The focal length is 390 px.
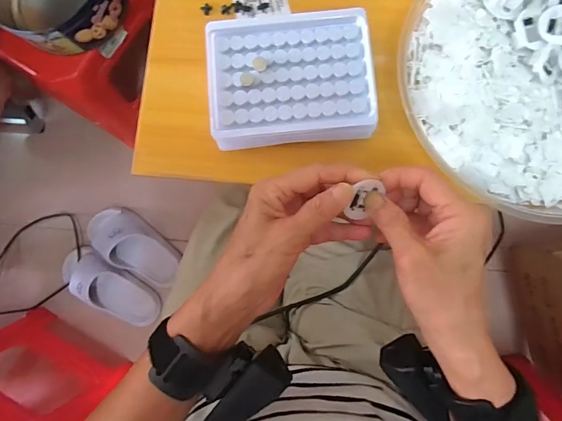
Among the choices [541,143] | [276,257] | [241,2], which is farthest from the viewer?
[241,2]

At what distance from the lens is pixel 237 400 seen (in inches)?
10.92

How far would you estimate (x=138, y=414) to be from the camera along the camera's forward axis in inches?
10.98

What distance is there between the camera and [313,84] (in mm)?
302

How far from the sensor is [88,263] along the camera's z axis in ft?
2.765

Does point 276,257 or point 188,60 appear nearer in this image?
point 276,257

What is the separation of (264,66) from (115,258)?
658 millimetres

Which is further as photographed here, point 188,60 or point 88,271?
point 88,271

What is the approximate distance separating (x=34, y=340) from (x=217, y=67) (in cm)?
78.2

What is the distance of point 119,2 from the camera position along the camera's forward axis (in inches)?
23.38

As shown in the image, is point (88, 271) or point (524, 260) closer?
point (524, 260)

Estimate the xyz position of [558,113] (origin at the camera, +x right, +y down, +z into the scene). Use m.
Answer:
(0.225, -0.079, 0.297)

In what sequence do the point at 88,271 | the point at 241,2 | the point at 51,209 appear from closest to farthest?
the point at 241,2 < the point at 88,271 < the point at 51,209

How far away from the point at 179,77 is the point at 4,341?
0.690 metres

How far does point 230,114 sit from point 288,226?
0.371ft

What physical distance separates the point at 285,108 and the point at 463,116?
0.144 m

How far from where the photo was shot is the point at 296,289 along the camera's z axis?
0.465 m

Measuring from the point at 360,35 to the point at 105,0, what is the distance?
44.9 cm

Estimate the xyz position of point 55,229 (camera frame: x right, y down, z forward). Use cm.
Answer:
(-49.2, 3.7, 88.0)

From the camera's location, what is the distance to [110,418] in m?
0.276

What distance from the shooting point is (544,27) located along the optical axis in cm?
28.1

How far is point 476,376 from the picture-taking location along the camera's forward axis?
23.6cm

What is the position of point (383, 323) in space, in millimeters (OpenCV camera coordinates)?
(102, 110, 388)
